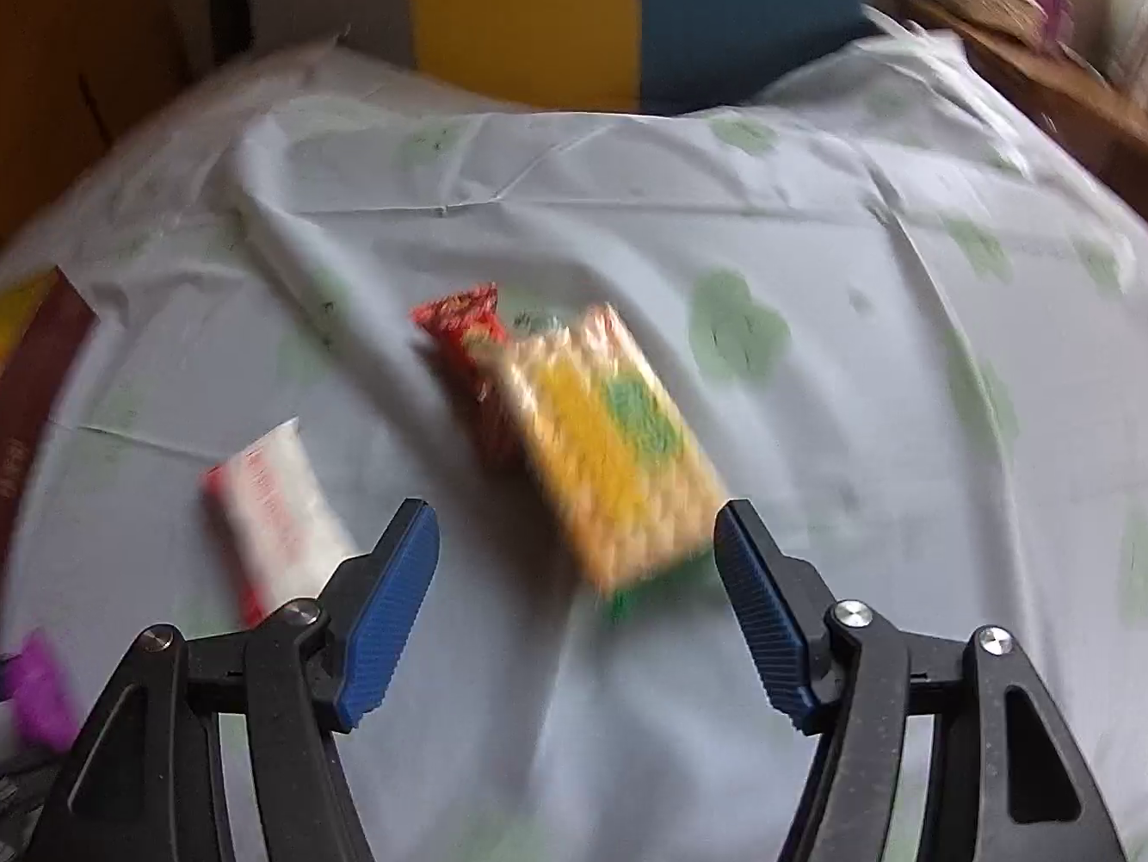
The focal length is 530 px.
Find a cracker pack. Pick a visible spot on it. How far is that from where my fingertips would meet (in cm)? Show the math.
Where the fingertips would meet: pixel (581, 511), depth ≈ 12.9 cm
Cracker pack: pixel (605, 445), depth ≈ 15.6 cm
Forward = object depth - fingertip depth = 15.6 - 12.9 = 2.7 cm
Right of the fingertips ≈ 0.7 cm
Down from the fingertips ≈ -1.3 cm
Straight-line distance = √(forward² + right² + down²) = √(2.7² + 0.7² + (-1.3)²) = 3.1 cm
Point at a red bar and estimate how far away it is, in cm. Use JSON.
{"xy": [467, 325], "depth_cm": 20.3}
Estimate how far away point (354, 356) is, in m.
0.21
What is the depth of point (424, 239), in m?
0.26
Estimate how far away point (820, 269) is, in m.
0.23
